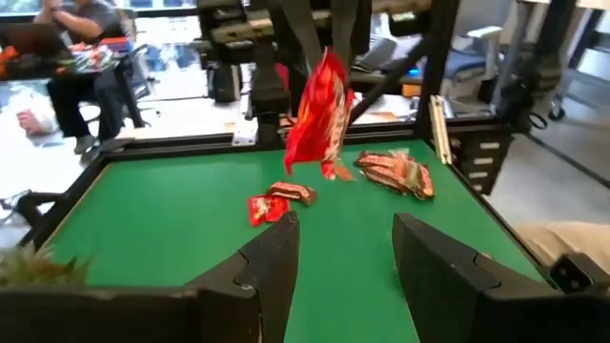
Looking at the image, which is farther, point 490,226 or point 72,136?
point 72,136

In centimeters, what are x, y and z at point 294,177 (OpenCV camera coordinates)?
(-2.5, 0.6, 61.0)

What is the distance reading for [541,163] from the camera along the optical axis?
7.120 feet

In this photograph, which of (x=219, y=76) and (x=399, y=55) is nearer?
(x=399, y=55)

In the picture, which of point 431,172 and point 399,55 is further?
point 399,55

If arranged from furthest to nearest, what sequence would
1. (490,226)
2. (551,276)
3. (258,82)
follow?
(258,82) > (490,226) > (551,276)

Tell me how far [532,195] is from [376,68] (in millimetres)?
1536

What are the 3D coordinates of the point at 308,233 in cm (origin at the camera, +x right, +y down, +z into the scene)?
(0.1, 9.3, 48.3)

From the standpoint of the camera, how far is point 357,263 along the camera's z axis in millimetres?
434

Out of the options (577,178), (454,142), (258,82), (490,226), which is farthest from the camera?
(577,178)

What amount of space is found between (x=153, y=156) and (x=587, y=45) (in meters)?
3.055

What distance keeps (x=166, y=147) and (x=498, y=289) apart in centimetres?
73.6

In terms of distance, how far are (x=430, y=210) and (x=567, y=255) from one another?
190mm

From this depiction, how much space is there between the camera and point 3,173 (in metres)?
2.121

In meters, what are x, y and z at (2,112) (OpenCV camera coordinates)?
(-2.688, -0.543, 2.694)

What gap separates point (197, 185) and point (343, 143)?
0.328 m

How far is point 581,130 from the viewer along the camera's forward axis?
2503 mm

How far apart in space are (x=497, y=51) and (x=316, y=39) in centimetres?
259.6

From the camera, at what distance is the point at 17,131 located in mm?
2647

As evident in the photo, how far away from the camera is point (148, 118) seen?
271.2 centimetres

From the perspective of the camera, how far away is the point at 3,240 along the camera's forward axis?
1628 mm

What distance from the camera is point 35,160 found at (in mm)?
2256

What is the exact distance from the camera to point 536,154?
2257 mm
